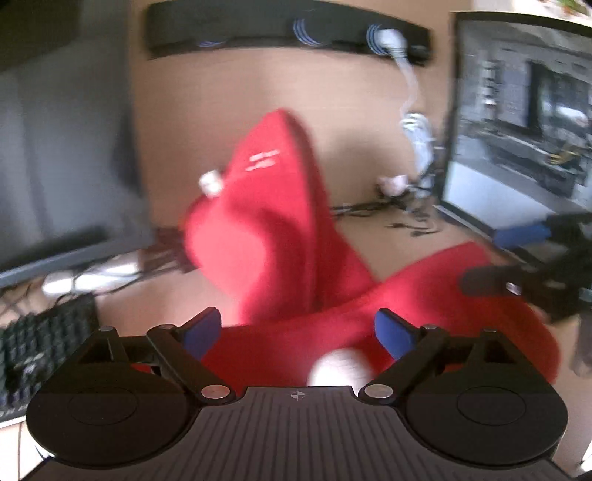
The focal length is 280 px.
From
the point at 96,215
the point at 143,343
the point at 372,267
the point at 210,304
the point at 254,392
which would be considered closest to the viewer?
the point at 254,392

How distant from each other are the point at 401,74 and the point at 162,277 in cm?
48.7

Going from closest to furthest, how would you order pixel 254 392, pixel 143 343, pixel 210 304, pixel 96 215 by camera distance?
pixel 254 392 → pixel 143 343 → pixel 96 215 → pixel 210 304

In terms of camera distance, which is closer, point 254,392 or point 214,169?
point 254,392

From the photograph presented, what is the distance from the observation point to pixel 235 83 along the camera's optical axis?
1.053ft

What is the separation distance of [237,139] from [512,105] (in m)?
0.435

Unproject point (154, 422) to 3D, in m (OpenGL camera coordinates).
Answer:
(-0.031, -0.039, -0.045)

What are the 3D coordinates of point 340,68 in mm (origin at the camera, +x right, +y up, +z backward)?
(68, 266, -357)

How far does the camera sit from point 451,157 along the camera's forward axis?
434 millimetres

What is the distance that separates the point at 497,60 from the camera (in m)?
0.277

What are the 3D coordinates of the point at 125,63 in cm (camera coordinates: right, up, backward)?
(-15.3, 16.2, -17.5)

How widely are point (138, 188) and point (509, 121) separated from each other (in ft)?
1.725

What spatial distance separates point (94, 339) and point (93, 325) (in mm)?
192

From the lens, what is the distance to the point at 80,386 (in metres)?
0.049

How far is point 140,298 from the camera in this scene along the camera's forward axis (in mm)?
276

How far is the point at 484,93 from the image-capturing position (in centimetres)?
33.3

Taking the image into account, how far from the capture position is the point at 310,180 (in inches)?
9.31

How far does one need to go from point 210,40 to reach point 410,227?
39.8 centimetres

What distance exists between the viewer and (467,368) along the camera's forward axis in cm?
6.1

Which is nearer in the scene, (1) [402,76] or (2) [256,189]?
(2) [256,189]

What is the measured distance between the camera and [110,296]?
0.896 feet

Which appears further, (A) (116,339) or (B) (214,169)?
(B) (214,169)

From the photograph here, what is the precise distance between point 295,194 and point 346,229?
0.184m
